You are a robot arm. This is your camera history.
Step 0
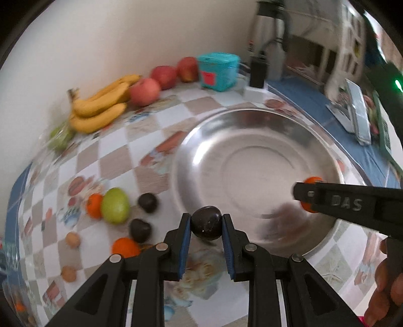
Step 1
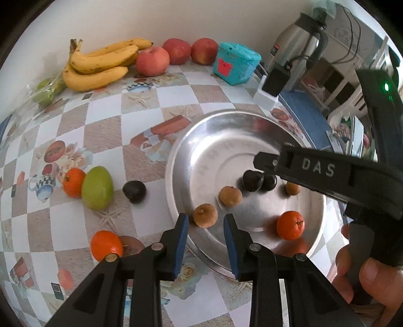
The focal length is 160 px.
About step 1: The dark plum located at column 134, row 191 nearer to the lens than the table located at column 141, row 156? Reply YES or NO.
YES
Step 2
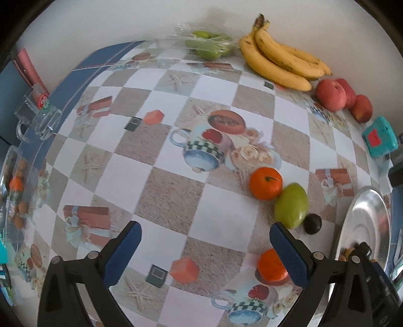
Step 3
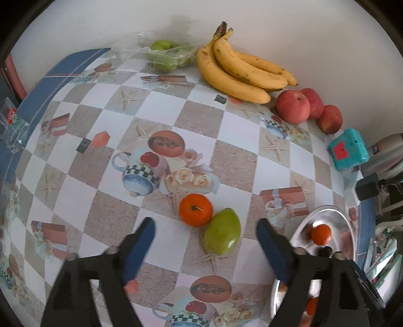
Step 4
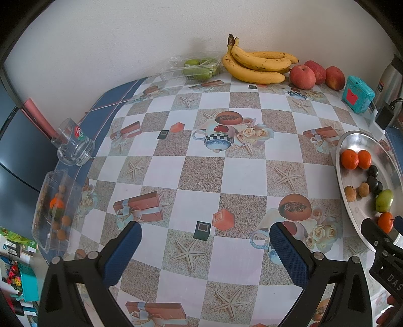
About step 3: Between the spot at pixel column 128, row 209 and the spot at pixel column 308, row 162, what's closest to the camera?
The spot at pixel column 128, row 209
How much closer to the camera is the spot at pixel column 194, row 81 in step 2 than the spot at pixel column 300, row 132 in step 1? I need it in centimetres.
5.8 cm
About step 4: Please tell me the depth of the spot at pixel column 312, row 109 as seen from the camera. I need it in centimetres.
26.1 cm
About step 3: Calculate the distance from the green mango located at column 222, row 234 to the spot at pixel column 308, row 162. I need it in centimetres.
22.5 cm
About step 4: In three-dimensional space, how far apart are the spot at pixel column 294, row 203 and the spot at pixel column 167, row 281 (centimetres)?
20.9 cm
